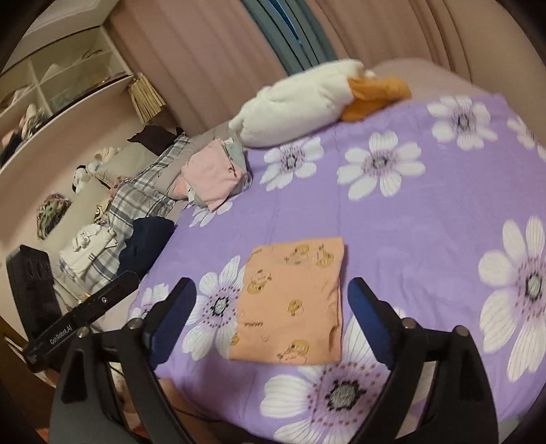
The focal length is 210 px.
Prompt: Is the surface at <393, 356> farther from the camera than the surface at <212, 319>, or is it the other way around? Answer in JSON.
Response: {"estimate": "surface at <212, 319>"}

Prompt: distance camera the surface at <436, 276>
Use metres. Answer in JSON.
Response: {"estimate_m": 0.230}

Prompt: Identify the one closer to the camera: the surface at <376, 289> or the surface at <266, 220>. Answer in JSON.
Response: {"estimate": "surface at <376, 289>"}

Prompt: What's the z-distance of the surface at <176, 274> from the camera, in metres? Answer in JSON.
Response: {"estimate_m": 0.574}

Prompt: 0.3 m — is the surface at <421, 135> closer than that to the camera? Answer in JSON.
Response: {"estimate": false}

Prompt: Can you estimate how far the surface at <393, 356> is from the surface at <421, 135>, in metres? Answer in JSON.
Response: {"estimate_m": 0.600}

